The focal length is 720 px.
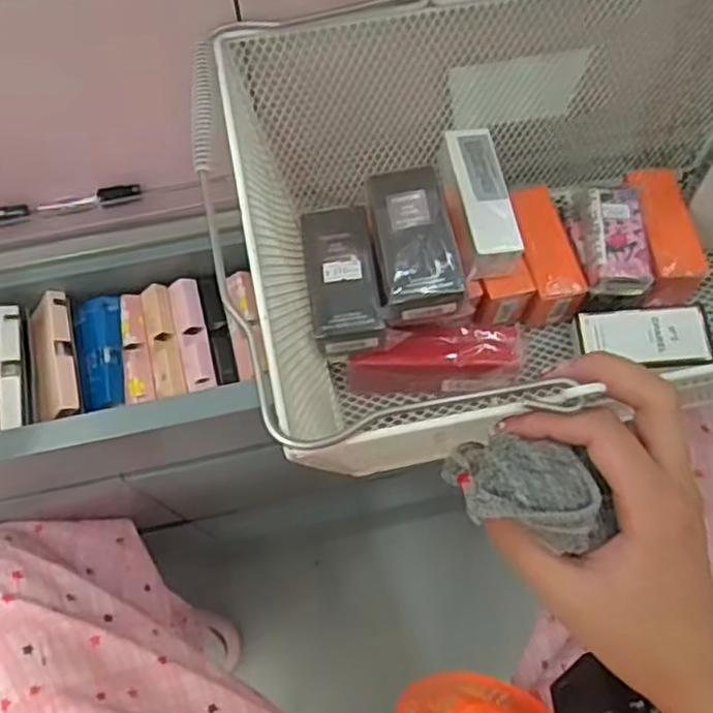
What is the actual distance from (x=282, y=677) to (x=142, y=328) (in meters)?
0.77

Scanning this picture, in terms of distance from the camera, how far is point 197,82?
14.71 inches

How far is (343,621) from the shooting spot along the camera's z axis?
1114mm

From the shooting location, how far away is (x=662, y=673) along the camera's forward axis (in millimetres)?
282

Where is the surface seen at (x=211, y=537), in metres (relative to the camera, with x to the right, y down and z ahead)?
(-0.222, 0.278, 1.107)

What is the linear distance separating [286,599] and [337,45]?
901 millimetres

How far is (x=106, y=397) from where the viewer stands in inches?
19.61

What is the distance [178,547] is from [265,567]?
0.446 ft

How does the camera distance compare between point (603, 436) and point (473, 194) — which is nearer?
point (603, 436)

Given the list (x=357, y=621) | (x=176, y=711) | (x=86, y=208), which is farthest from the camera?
(x=357, y=621)

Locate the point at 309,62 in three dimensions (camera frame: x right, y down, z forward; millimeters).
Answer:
(-27, -169, 416)

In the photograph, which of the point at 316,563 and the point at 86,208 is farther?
the point at 316,563

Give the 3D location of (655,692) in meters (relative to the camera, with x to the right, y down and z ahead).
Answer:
(0.119, 0.133, 0.286)

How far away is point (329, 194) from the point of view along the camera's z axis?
0.49 meters

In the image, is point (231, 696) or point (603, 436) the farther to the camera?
point (231, 696)

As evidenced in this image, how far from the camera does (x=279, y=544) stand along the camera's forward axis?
112.1cm

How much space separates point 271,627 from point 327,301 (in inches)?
33.14

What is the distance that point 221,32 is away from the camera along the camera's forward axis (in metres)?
0.39

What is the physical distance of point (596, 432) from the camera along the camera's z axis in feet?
0.92

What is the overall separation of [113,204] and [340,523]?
2.477 ft

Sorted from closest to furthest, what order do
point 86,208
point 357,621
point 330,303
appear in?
point 330,303 < point 86,208 < point 357,621

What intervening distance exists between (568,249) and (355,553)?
0.76 m

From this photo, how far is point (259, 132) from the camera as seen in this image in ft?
1.44
